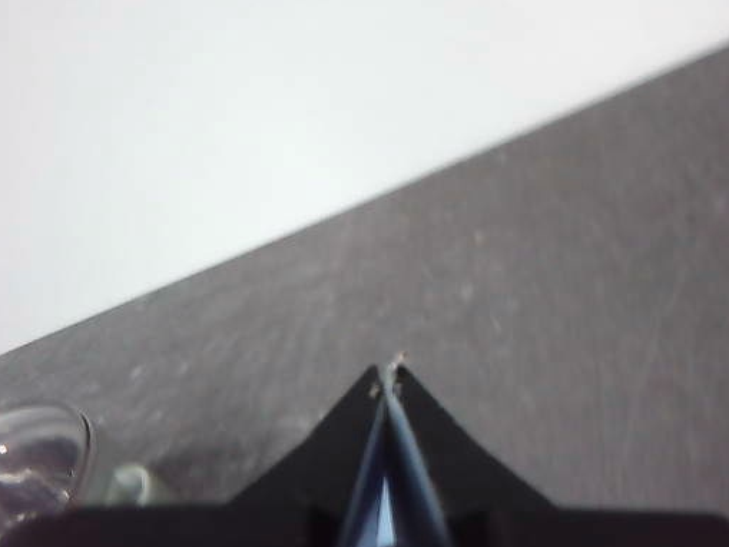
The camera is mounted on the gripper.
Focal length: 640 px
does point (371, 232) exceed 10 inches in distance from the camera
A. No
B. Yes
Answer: B. Yes
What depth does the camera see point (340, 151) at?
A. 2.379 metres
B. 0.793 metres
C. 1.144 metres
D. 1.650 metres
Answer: B. 0.793 metres
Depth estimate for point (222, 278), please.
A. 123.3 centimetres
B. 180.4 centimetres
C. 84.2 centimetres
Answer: C. 84.2 centimetres
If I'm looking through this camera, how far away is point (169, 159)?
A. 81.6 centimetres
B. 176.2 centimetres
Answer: A. 81.6 centimetres
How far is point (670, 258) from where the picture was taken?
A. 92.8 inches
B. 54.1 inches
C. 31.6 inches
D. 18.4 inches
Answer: D. 18.4 inches
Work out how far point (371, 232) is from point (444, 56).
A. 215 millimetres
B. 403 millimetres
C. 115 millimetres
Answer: A. 215 millimetres
